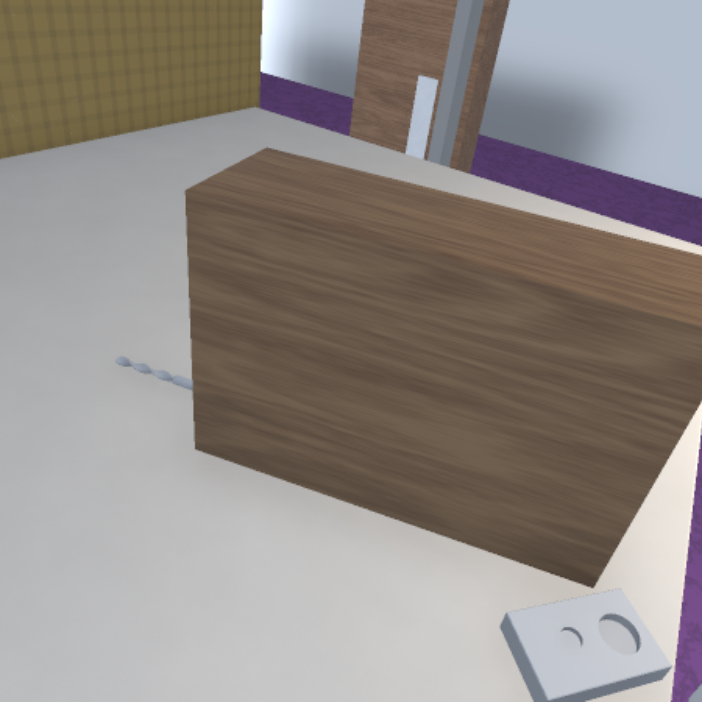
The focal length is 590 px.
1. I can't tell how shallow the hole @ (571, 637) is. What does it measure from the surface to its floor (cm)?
0.3 centimetres
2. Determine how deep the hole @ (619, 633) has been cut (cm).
0.6 centimetres
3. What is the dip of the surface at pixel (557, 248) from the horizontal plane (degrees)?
0 deg
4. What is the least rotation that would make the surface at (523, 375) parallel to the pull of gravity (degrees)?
0 deg
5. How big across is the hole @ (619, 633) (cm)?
2.1 centimetres
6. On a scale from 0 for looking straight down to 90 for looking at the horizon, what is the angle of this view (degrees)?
54 deg
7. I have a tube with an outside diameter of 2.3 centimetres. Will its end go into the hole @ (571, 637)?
no
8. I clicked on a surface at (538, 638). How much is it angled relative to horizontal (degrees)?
0 deg
